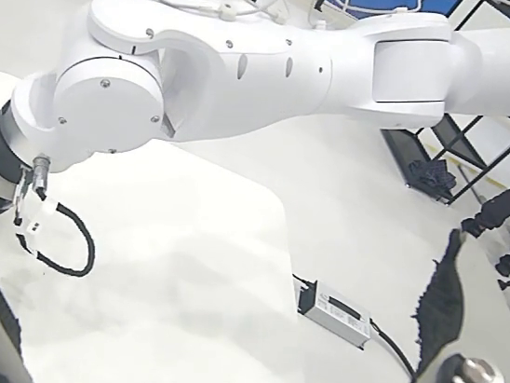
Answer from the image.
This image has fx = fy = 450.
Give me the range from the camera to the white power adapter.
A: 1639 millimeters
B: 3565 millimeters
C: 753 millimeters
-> A: 1639 millimeters
